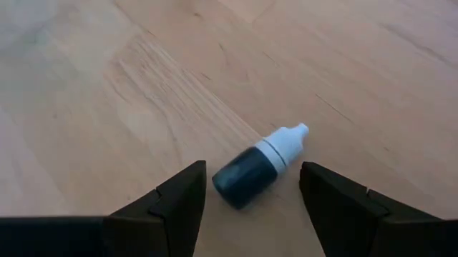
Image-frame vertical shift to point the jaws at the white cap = up
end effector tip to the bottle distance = 1.3 cm
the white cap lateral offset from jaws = right by 1.2 cm
